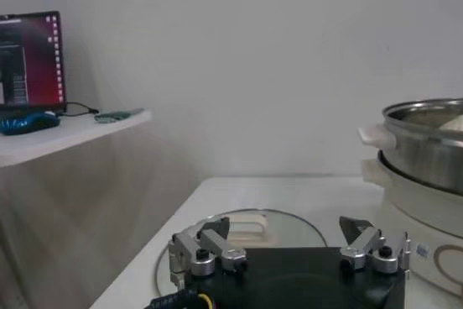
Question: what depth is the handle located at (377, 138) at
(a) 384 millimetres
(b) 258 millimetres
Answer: a

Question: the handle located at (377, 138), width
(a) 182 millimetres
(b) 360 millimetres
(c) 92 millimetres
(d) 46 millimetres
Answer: d

